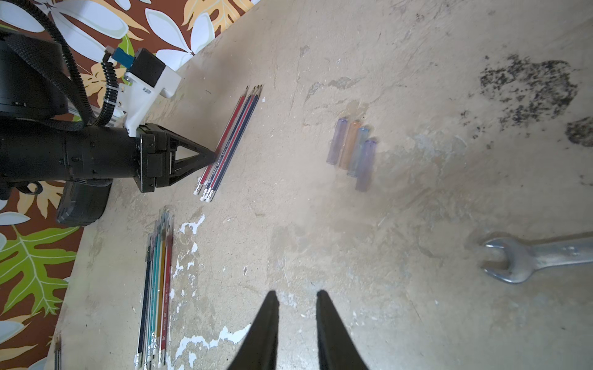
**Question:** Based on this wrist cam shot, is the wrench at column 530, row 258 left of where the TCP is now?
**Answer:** No

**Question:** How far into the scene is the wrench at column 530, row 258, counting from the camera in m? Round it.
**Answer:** 0.13 metres

